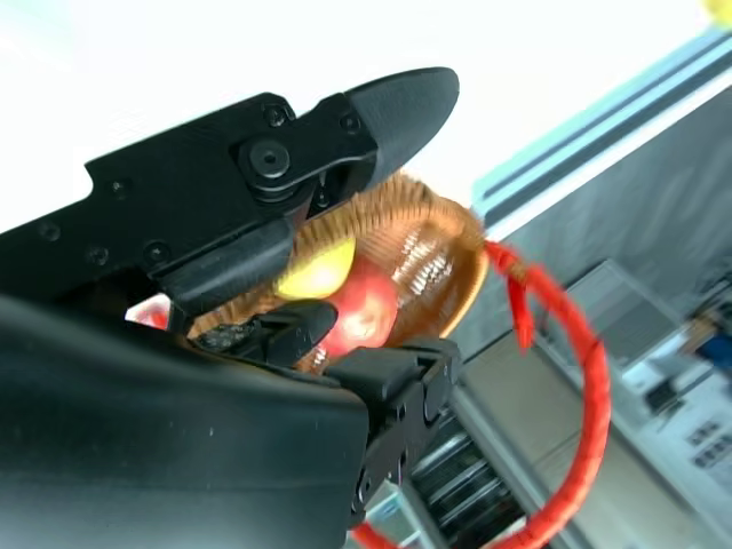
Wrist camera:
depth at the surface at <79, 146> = 205 millimetres
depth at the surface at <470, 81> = 316 millimetres
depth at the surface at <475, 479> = 3269 millimetres
